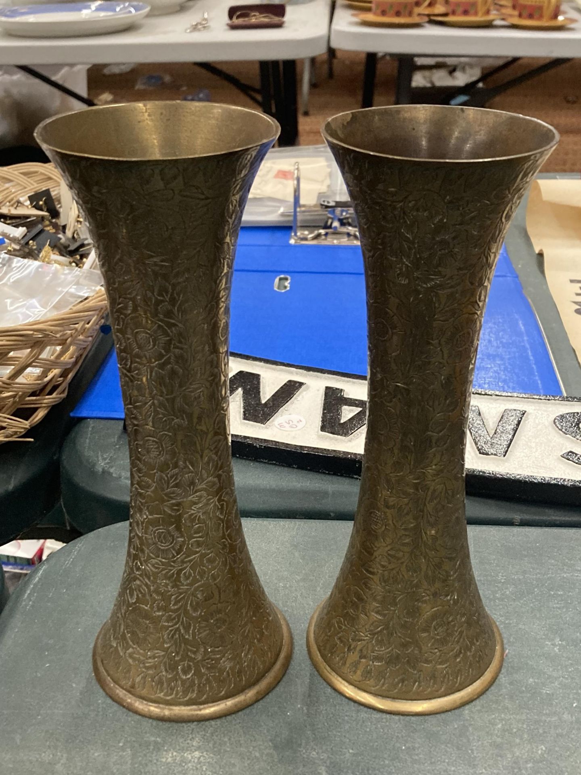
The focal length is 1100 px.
Query: How long is the patterned saucer at (x=390, y=20) in reality?
(A) 14 cm (B) 21 cm
Result: (A)
